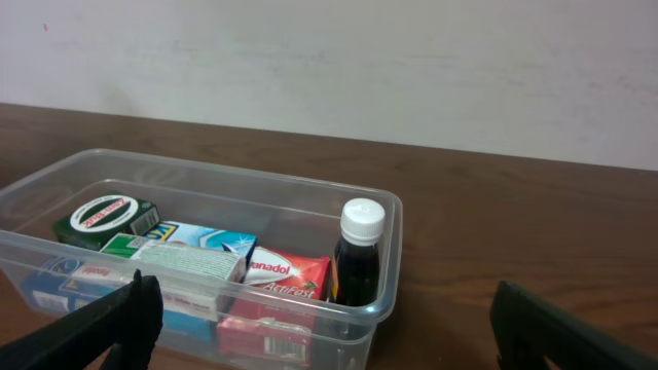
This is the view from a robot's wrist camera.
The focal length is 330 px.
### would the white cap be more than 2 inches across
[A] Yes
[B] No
B

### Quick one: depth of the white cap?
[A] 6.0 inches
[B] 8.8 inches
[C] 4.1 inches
B

